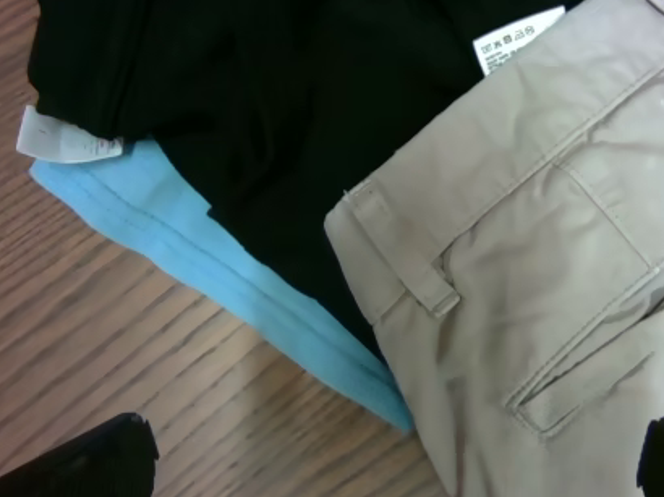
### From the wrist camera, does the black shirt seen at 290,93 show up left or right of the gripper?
Relative to the gripper, the black shirt seen at 290,93 is on the left.

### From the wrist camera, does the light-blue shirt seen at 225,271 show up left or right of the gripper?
Relative to the gripper, the light-blue shirt seen at 225,271 is on the left.

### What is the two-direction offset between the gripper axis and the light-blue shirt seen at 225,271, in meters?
To center the light-blue shirt seen at 225,271 on the tool axis, the gripper moves 0.071 m left and 0.026 m down.

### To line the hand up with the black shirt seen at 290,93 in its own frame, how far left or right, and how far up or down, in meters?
To center the black shirt seen at 290,93 on the tool axis, the gripper moves 0.039 m left and 0.045 m up.

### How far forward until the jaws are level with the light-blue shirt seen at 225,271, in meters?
For the fingertips to be even with the light-blue shirt seen at 225,271, the arm must advance 0.121 m.

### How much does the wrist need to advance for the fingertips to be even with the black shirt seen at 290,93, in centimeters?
In the gripper's forward direction, the gap from the tips to the black shirt seen at 290,93 measures 12.4 cm.

